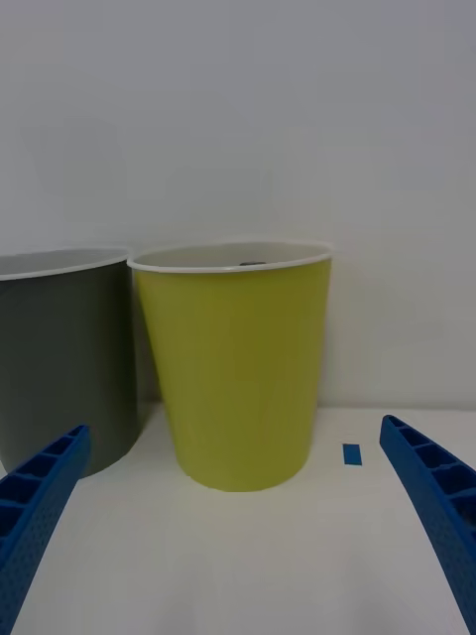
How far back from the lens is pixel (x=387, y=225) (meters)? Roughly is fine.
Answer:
0.46m.
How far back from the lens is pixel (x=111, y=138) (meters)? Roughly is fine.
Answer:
0.46m.
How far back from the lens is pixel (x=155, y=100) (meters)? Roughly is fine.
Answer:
0.44m.
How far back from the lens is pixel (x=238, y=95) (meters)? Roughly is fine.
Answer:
0.43m.
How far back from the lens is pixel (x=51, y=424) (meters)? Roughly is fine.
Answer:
0.38m.
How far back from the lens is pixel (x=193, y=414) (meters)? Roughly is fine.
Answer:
0.37m.
